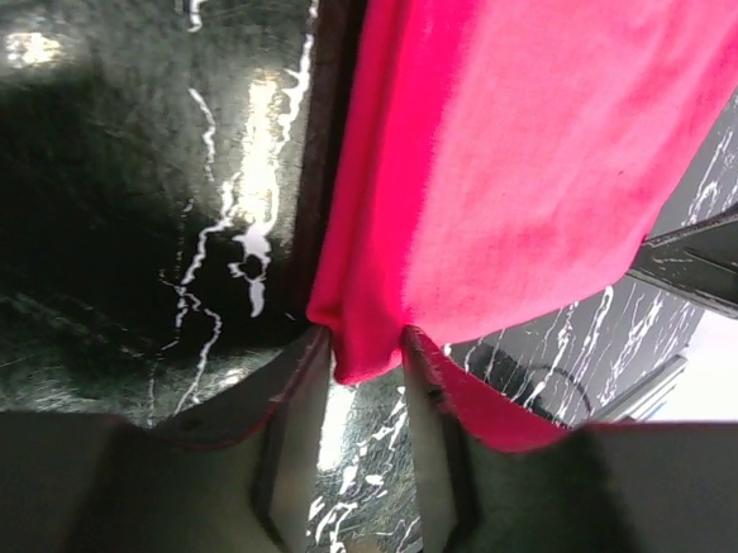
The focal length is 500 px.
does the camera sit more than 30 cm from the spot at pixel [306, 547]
no
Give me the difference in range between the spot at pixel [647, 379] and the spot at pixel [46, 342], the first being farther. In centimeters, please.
46.0 cm
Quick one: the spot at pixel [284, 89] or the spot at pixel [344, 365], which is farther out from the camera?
the spot at pixel [344, 365]
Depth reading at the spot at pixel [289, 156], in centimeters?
11.9 cm
